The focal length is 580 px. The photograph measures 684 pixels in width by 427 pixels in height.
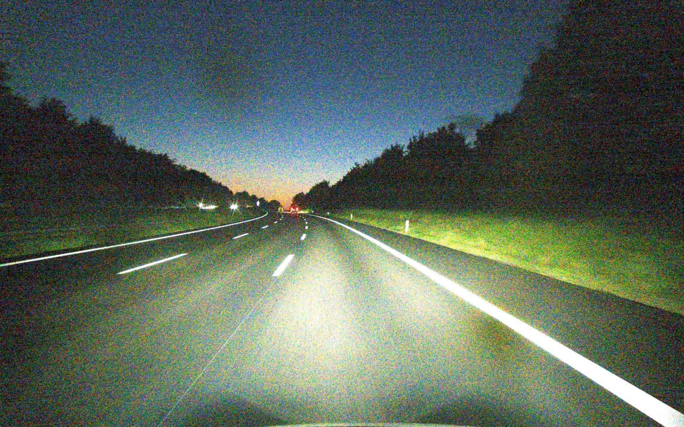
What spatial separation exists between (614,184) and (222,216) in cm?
4750

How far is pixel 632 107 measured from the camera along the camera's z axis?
25.7 meters

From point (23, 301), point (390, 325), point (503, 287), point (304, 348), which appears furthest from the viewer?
point (503, 287)

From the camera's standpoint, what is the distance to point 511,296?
10.6 meters

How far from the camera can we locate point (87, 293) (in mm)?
10785

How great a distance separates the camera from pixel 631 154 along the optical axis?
19222 millimetres

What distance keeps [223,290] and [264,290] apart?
0.80 meters

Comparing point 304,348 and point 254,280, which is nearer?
point 304,348

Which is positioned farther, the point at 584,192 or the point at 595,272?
the point at 584,192

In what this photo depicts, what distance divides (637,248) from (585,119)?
972cm

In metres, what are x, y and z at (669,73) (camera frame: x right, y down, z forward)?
(11.68, -4.74, 20.88)

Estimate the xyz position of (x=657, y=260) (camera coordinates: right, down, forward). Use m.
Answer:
(7.78, 1.20, 14.45)

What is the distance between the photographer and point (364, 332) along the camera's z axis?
739cm

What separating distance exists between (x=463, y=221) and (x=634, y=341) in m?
28.1

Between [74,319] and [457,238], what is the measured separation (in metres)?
22.9

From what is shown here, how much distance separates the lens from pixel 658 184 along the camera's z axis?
16717 mm

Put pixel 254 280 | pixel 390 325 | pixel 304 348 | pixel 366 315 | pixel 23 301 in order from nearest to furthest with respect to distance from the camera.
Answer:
pixel 304 348 → pixel 390 325 → pixel 366 315 → pixel 23 301 → pixel 254 280

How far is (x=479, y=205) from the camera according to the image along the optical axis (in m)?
35.5

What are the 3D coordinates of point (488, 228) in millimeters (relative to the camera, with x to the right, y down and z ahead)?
(7167, 922, 29286)

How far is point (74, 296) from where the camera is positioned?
10.4m

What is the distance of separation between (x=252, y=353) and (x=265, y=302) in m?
3.48

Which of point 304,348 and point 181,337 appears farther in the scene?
point 181,337

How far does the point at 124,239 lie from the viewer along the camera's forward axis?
1162 inches
